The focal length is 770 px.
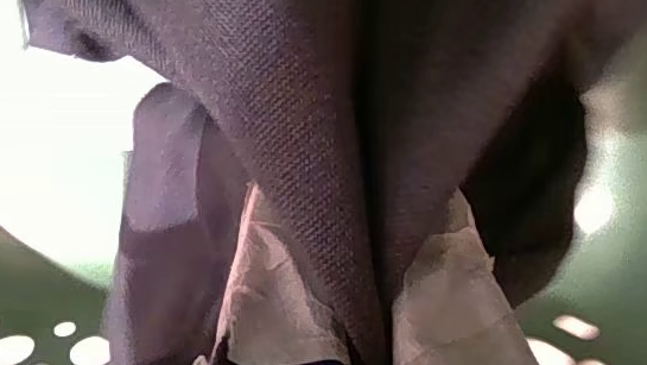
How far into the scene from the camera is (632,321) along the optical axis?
0.282m

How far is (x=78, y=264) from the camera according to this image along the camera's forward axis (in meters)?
0.378

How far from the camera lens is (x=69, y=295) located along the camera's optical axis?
362mm

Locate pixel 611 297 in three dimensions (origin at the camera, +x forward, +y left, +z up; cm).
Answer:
(29.6, -10.7, -4.3)

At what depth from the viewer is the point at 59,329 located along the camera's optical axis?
1.136 ft

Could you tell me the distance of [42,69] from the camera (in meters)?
0.333

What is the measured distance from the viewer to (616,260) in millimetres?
300

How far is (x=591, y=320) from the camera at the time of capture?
0.302 meters

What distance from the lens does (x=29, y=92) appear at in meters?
0.337

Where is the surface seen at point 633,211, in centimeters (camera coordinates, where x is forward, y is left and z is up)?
(29.0, -11.2, -1.0)

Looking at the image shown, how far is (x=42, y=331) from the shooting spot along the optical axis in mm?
344
